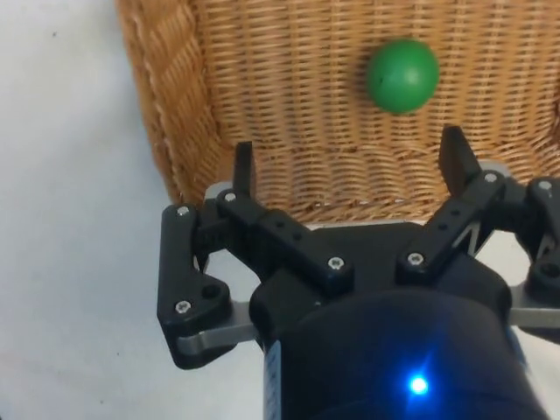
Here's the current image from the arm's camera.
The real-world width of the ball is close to 4 centimetres.
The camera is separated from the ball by 32 centimetres.
